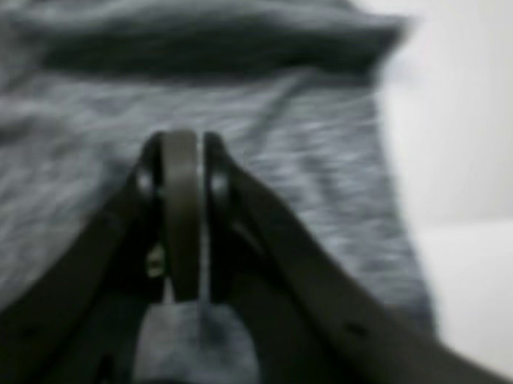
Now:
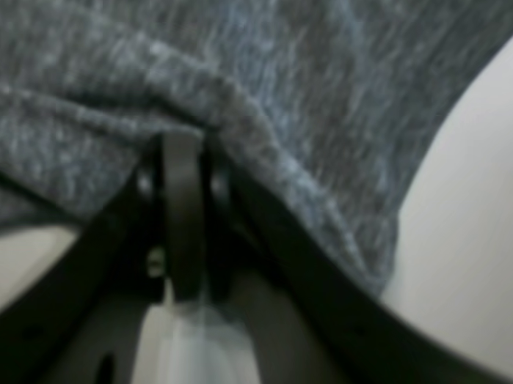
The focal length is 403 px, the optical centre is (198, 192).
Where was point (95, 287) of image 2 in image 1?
on the gripper
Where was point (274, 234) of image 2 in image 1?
on the gripper
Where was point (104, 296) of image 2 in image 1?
on the gripper
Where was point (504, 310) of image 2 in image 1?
out of view
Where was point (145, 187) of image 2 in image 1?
on the gripper
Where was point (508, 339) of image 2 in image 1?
out of view
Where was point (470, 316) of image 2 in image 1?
out of view
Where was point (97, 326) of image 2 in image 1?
on the gripper
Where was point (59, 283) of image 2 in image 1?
on the gripper
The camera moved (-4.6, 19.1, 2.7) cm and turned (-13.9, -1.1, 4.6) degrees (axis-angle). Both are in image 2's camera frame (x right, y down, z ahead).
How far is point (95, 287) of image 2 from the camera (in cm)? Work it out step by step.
Match in image 1: it moves with the camera, so can't triangulate
Depth ≈ 6.5 cm
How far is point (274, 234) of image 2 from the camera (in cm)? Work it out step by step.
Match in image 1: it moves with the camera, so can't triangulate
Depth ≈ 7.8 cm
